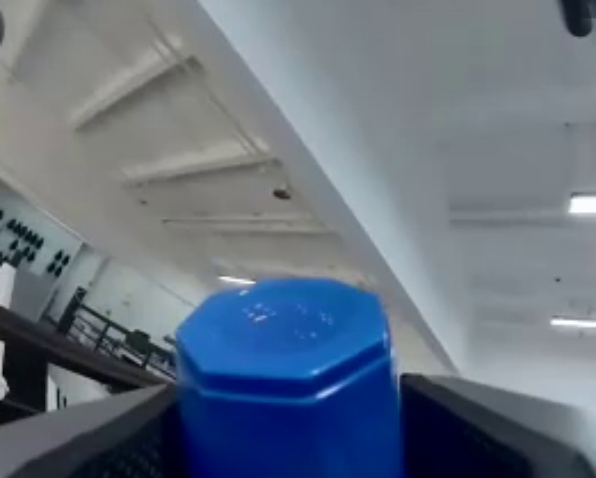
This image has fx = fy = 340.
<question>How far back from the lens is the point at (x=167, y=51) in cm? Leave out the unit.</question>
<answer>342</answer>
<question>How much is the distance from the point at (x=510, y=51) to the point at (x=167, y=51) in cm? Leave out the unit.</question>
<answer>346</answer>
<question>The point at (x=594, y=280) nearer to the lens than the point at (x=510, y=51)?</question>
<answer>No.</answer>
<question>What's the distance from my viewpoint to the point at (x=188, y=293) in cm? Leave out the unit.</question>
<answer>794</answer>
<question>Of the two, the point at (x=407, y=339) and the point at (x=192, y=106), which one is farther back?</question>
<answer>point at (x=407, y=339)</answer>
<question>Give me the depth of the point at (x=569, y=181). [cm] Leave out the unit.</question>
<answer>305</answer>
